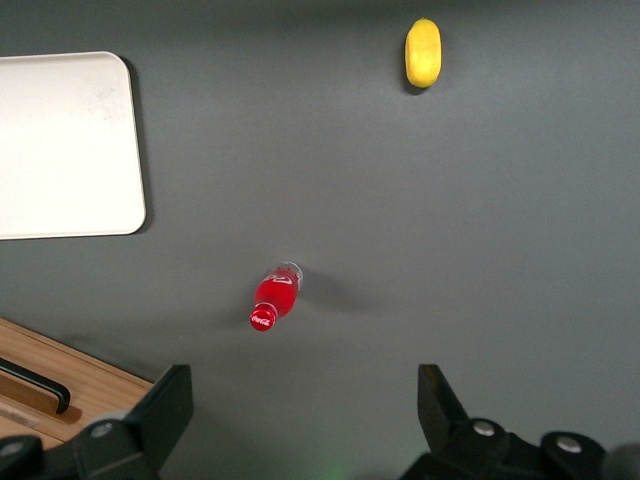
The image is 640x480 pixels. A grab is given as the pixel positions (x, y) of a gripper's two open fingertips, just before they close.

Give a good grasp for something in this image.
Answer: [[397, 56], [443, 54]]

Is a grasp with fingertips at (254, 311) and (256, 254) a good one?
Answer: No

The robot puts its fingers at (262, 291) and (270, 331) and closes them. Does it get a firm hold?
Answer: Yes

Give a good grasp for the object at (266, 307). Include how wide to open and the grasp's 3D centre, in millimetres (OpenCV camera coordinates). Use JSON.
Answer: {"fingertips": [[247, 302], [285, 320]], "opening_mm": 50, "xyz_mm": [-69, 85, 461]}

